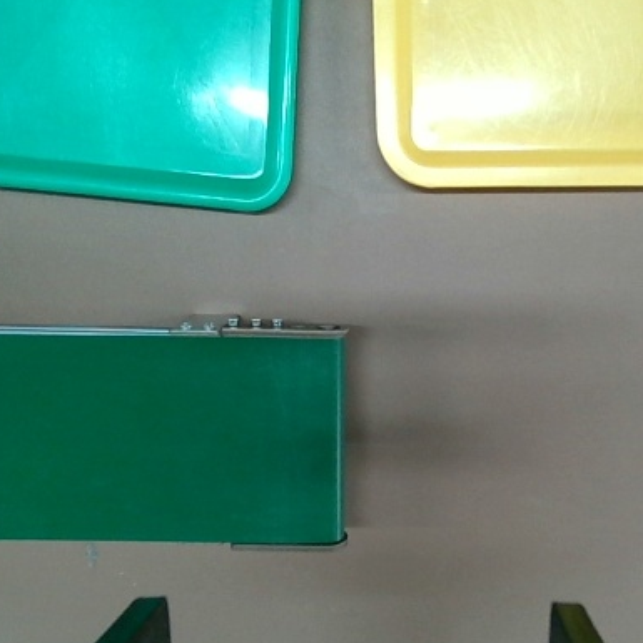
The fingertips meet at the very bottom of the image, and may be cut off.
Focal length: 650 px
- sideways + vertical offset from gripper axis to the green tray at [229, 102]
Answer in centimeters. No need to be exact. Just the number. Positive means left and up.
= [+11, +22]
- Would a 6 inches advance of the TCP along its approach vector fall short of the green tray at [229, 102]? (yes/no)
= yes
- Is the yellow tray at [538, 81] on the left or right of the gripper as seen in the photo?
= right
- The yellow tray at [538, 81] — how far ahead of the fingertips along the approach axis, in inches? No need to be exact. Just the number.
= 12
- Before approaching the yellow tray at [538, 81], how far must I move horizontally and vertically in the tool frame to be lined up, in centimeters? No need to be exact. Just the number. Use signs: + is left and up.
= [-10, +24]
